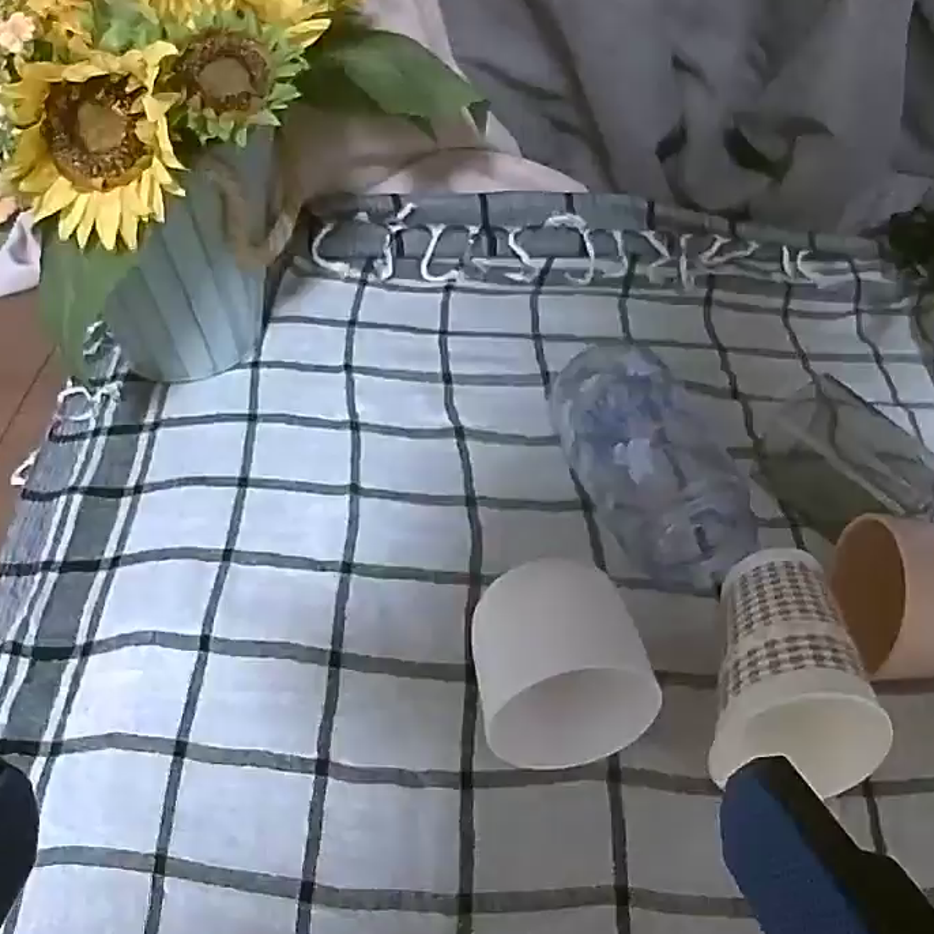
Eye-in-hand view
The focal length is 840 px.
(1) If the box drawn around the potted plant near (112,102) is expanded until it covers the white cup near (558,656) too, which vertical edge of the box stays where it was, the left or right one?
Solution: left
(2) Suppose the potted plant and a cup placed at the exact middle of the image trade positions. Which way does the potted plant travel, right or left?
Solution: right
